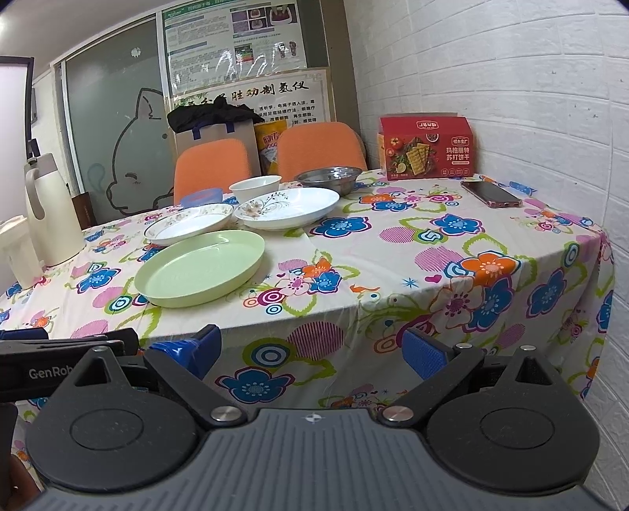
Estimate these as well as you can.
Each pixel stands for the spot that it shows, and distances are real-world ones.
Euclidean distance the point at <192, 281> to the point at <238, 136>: 1.23 metres
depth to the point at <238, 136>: 1.37 metres
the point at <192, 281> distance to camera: 0.35 metres
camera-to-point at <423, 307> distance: 0.28 metres
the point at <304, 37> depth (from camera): 1.32 metres
